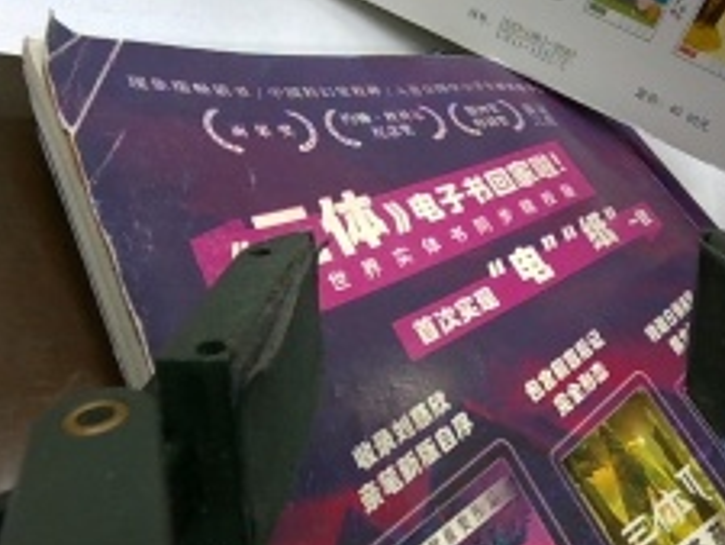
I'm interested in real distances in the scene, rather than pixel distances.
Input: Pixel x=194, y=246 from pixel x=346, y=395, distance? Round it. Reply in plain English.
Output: Looks like 4 centimeters.
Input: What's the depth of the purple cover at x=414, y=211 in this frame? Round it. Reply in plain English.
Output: 18 centimeters, roughly.
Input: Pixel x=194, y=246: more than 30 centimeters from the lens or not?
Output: No
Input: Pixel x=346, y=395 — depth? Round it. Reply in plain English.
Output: Depth: 14 centimeters.
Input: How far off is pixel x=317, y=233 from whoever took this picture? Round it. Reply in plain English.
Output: 16 centimeters or so.
